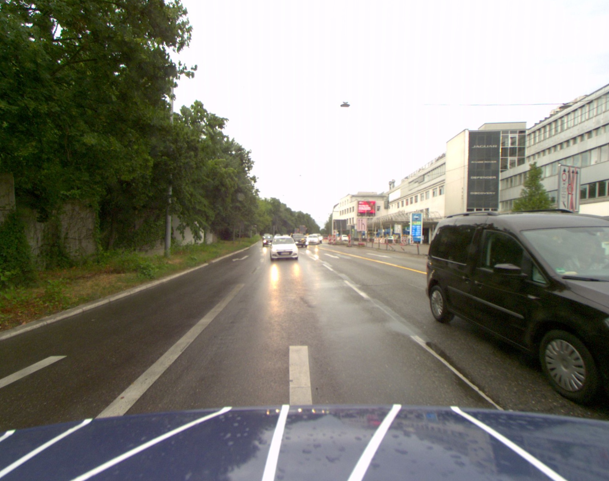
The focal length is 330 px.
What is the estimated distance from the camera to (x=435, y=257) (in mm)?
6140

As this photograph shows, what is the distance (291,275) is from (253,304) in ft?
17.0

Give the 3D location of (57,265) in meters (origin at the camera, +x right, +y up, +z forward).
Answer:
(-9.29, -0.93, 11.81)

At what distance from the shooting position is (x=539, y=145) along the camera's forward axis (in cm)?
5198

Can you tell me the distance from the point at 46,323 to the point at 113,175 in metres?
4.10

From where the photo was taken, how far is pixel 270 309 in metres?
7.45

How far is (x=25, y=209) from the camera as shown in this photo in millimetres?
11058

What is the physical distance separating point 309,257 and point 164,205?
9882 mm

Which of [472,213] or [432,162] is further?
[432,162]

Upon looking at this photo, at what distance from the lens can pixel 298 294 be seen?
925cm

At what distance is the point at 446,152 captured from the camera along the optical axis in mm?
64940

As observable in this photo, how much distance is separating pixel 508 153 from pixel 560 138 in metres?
8.11

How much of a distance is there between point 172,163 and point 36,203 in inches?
230

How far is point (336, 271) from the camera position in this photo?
14.2m

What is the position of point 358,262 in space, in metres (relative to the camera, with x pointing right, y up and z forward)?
(2.92, -1.21, 18.38)

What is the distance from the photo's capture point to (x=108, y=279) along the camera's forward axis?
10489 millimetres

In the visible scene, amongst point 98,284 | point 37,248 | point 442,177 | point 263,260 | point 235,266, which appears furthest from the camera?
point 442,177

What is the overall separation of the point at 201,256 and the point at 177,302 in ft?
44.1

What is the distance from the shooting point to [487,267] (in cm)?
444

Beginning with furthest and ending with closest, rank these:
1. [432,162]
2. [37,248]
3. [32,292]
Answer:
1. [432,162]
2. [37,248]
3. [32,292]

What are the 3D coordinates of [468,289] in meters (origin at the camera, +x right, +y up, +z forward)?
(2.23, -0.68, 4.66)

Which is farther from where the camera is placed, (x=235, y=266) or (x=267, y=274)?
(x=235, y=266)

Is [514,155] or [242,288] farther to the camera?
[514,155]
